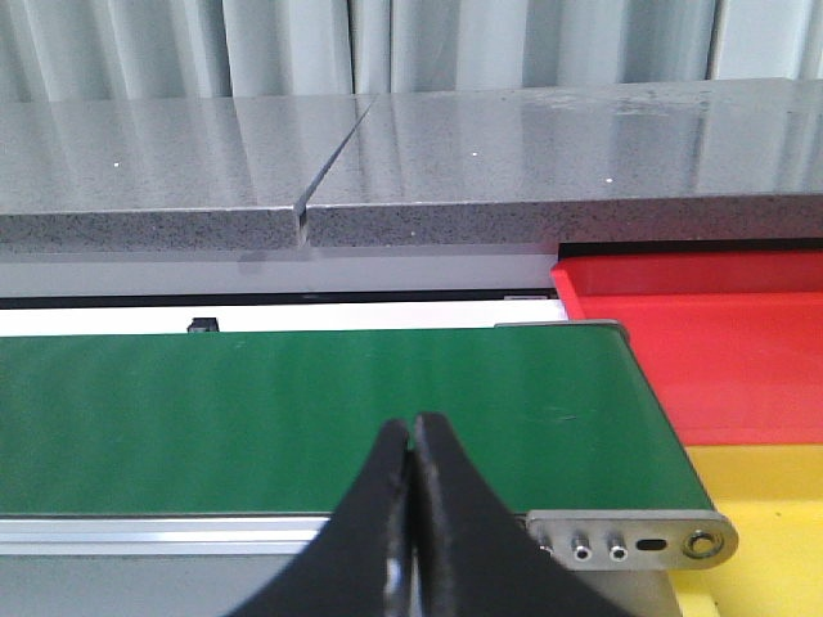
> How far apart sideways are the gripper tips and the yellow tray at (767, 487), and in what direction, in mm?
Best guess: 185 mm to the right.
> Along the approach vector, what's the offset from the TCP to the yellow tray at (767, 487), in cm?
About 18.3 cm along the axis.
